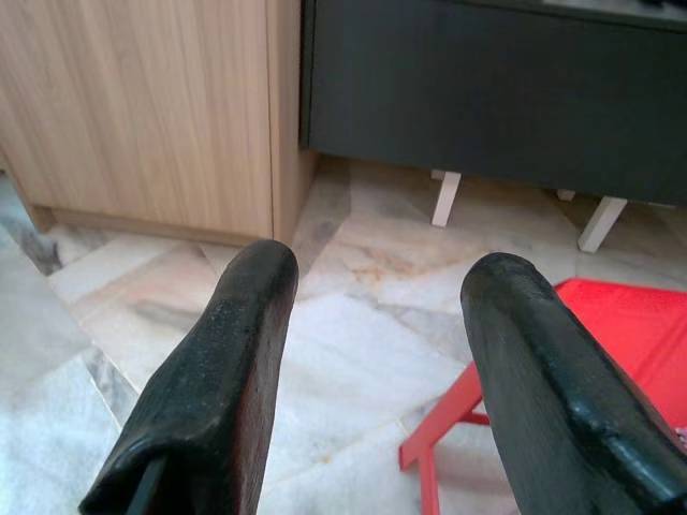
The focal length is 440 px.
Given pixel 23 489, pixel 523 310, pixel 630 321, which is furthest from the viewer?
pixel 23 489

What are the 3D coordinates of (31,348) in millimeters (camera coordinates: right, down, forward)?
(-572, 164, 789)

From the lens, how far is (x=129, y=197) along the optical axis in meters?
0.904

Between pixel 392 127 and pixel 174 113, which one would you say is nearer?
pixel 174 113

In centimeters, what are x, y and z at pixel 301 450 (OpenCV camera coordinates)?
(-7.2, 31.2, 70.4)

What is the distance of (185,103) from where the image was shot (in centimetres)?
75.0

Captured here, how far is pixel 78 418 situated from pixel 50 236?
1.628ft

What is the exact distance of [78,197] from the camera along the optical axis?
3.015 feet

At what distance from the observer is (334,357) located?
0.838 metres

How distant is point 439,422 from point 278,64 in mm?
589

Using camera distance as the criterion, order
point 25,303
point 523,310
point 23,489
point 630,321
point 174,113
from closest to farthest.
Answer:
1. point 523,310
2. point 630,321
3. point 23,489
4. point 174,113
5. point 25,303

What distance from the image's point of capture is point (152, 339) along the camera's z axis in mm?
826

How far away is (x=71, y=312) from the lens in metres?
0.852

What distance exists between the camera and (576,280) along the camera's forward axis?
0.396 m

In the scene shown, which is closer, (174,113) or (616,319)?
(616,319)

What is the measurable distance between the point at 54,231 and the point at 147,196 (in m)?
0.307

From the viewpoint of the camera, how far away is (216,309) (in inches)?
2.88

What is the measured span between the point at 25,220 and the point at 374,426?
3.099 ft

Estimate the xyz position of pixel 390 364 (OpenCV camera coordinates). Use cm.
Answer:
(8.6, 20.5, 84.0)

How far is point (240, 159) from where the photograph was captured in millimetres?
811

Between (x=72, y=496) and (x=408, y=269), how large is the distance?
2.471ft

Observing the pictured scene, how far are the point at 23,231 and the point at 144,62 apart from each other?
0.577 meters
